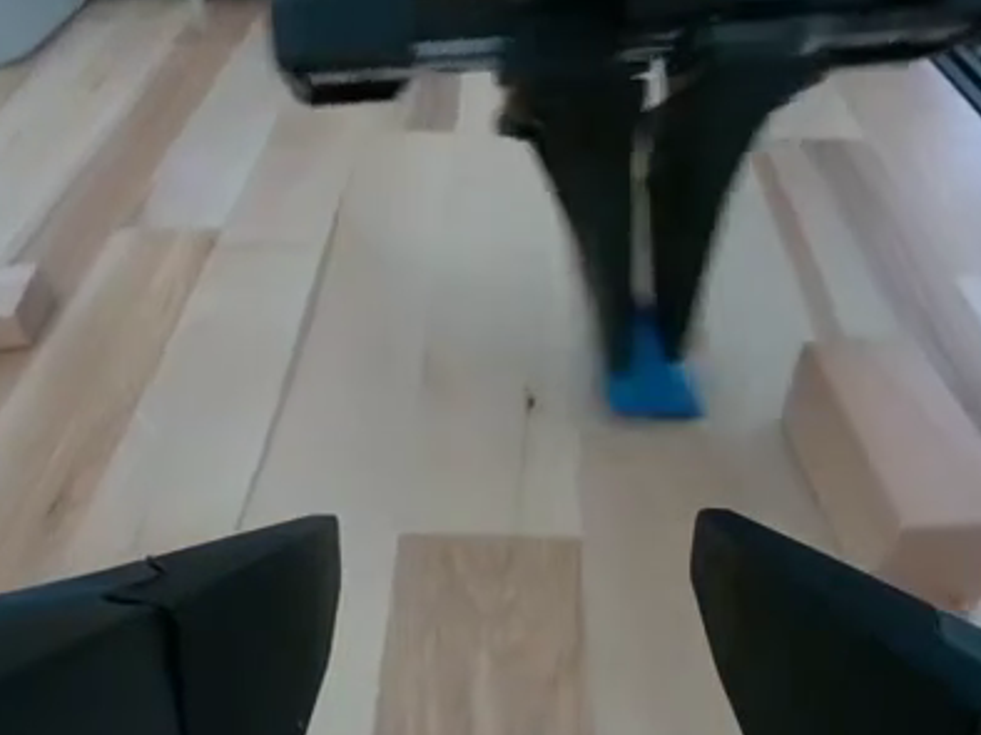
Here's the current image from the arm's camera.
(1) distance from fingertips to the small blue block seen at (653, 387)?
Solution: 13.2 cm
